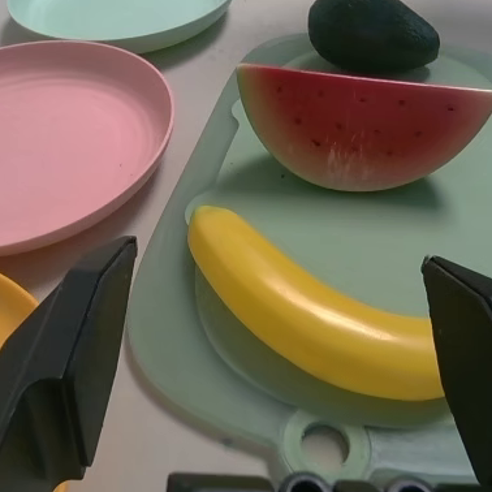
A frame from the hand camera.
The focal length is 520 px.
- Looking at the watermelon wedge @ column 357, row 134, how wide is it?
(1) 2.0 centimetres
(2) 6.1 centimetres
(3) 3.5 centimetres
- 2
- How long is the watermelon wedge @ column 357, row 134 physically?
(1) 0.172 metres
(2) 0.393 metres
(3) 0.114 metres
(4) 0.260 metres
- 3
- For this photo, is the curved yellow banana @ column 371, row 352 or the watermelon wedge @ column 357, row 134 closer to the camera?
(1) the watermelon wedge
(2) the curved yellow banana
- 2
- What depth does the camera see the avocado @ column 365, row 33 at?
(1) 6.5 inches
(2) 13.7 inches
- 2
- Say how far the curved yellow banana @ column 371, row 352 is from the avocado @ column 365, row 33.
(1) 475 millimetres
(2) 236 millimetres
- 2
